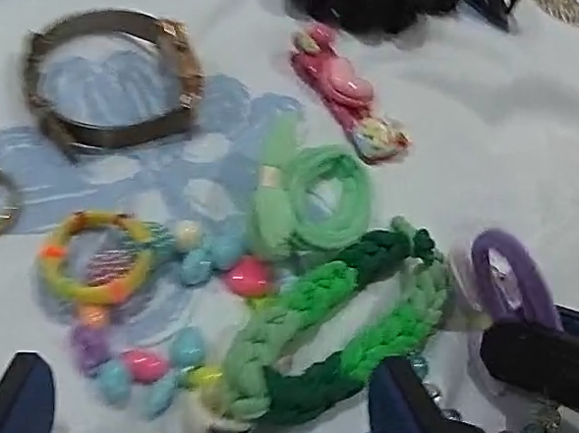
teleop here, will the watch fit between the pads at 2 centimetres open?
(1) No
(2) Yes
1
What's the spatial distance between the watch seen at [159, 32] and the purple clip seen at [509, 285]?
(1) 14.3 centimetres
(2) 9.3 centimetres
1
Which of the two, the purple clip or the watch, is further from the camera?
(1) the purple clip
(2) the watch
2
